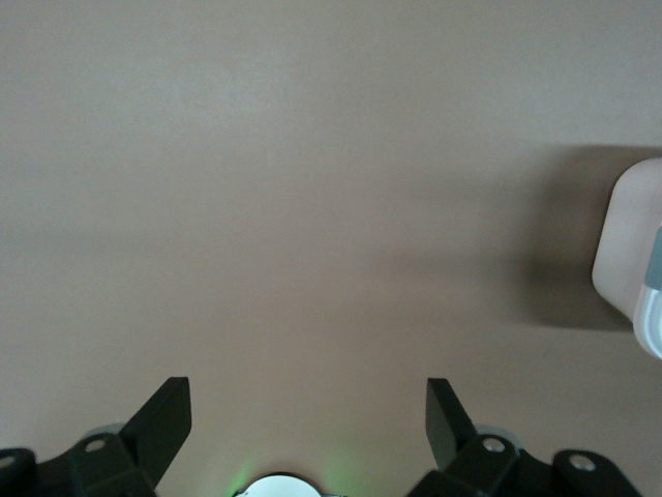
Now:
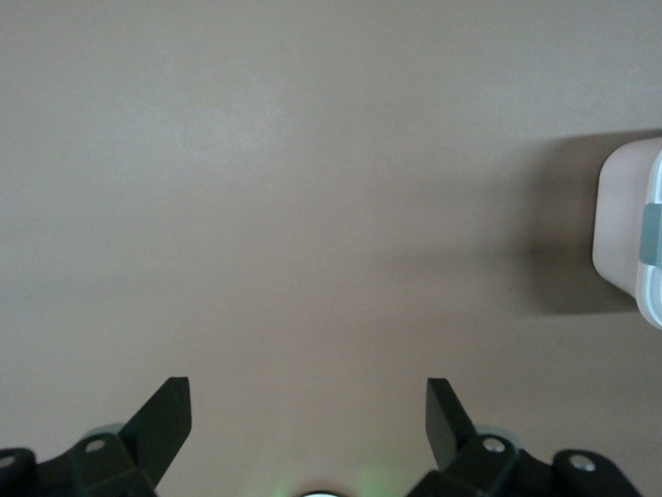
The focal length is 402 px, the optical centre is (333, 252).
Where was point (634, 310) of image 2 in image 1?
[628, 331]
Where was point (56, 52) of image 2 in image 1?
out of view
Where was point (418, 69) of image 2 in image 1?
[441, 52]
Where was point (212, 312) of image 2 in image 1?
[194, 281]
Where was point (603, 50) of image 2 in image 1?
[640, 56]
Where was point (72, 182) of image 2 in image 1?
[59, 126]
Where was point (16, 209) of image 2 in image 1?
out of view
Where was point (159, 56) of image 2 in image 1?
[165, 0]
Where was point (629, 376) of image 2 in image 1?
[609, 396]
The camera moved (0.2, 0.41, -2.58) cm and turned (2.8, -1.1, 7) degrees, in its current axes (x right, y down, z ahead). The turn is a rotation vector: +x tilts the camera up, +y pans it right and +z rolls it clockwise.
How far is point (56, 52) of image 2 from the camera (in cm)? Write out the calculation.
In image 1: out of view, so can't triangulate
Estimated depth ≈ 54.5 cm
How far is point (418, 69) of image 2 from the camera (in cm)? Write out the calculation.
In image 1: (441, 52)
Lens distortion: small
Without the rotation = (441, 52) rotated by (-2.8, 1.1, -7) degrees = (423, 63)
Disparity in y = 63 − 69 = -6 px, too small to triangulate
Estimated depth ≈ 52.6 cm
